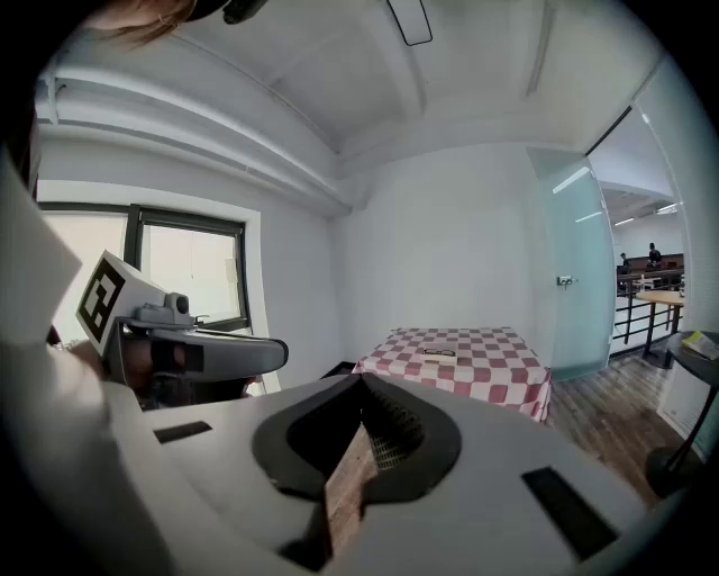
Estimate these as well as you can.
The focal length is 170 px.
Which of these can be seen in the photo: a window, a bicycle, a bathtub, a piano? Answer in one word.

Window

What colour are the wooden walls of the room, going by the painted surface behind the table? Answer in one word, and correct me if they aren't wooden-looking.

White

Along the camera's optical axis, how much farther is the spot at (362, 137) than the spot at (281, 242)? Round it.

0.5 m

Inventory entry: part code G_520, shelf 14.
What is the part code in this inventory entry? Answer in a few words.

The code is G_520.

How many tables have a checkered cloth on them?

There is one table with a checkered cloth.

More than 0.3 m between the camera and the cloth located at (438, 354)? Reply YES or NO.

YES

